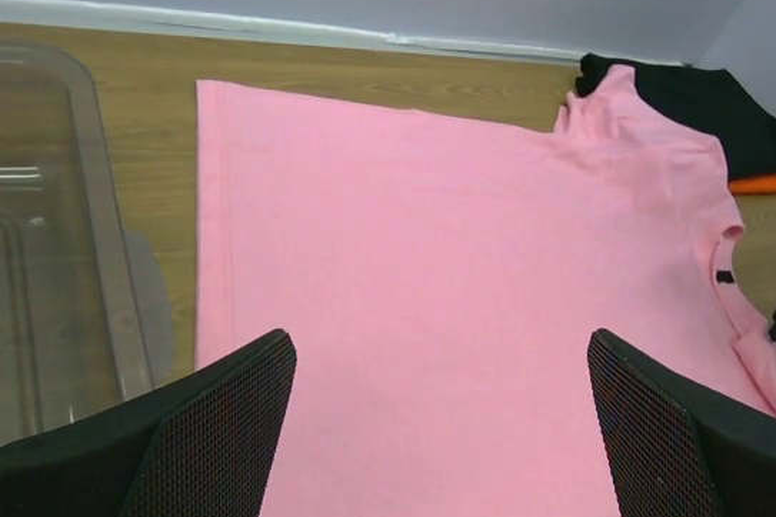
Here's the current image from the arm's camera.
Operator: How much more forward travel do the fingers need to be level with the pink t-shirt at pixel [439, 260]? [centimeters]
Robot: 24.0
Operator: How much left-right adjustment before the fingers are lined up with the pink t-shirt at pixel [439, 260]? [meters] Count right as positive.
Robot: -0.013
